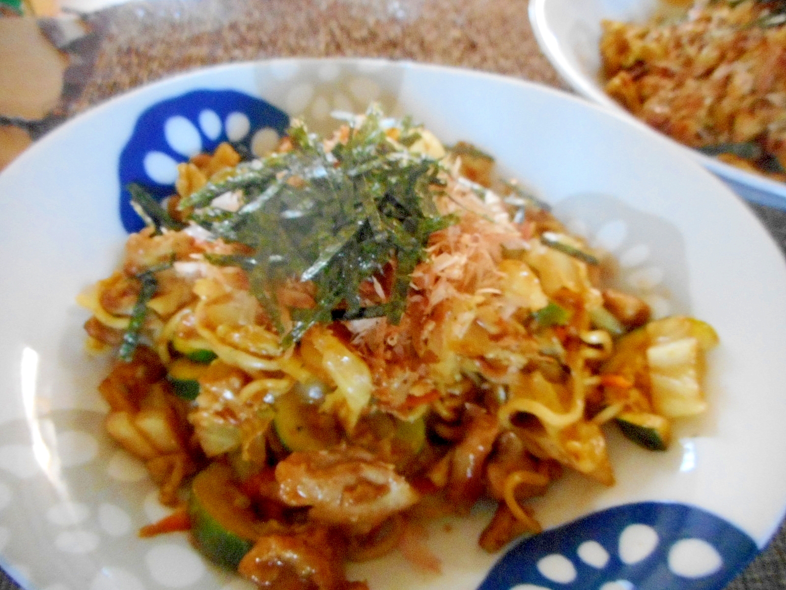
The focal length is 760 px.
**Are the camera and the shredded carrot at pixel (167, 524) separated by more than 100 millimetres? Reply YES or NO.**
YES

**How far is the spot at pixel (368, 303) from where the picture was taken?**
around 258 millimetres

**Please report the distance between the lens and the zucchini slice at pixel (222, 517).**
around 239 millimetres

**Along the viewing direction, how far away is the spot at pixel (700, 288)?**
around 270 millimetres

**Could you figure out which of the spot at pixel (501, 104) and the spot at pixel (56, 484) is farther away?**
the spot at pixel (501, 104)

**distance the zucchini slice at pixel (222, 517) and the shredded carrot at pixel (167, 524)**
around 17 millimetres

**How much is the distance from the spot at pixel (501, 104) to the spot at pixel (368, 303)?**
around 131 millimetres

